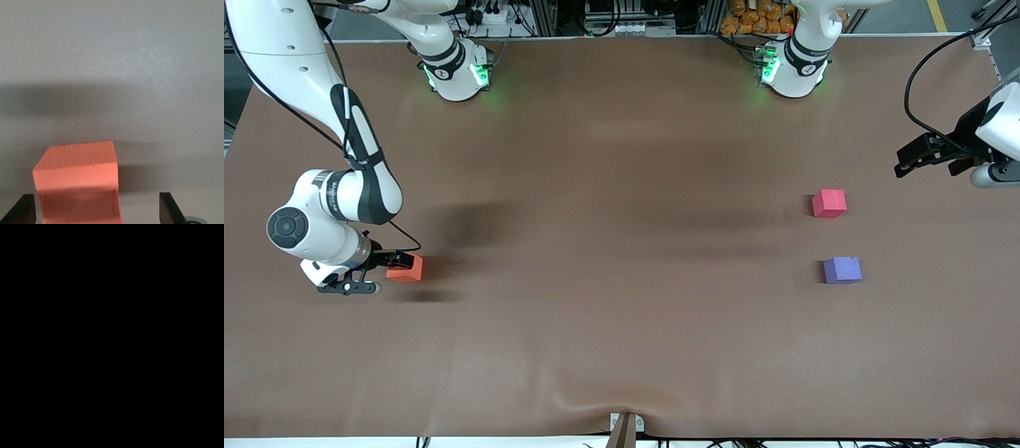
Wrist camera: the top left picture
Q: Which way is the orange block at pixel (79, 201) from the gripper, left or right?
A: left
